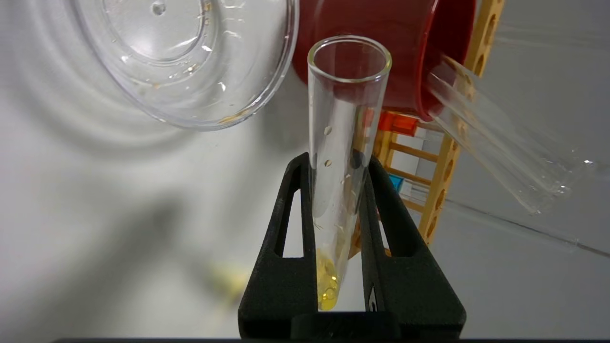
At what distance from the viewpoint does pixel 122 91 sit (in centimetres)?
13.0

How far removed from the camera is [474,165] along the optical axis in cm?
45.2

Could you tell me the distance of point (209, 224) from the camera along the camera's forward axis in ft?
0.626

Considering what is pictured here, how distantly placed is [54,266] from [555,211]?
510 mm

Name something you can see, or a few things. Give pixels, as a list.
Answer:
- little yellow liquid (327, 291)

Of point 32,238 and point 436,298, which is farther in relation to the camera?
point 32,238

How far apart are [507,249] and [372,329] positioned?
47.2cm

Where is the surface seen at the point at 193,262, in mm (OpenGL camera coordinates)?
(-70, -53, -189)

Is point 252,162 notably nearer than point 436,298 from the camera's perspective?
No

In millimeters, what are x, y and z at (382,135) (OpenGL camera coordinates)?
(78, 41, -323)

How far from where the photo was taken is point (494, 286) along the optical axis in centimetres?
46.8

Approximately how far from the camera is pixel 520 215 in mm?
429

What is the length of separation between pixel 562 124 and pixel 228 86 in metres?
0.417

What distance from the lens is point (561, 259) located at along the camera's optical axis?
409mm

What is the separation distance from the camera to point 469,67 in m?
0.238

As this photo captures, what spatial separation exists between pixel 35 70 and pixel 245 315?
4.30 inches

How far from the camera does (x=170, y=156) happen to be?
0.156 meters

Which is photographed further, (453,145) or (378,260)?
(453,145)
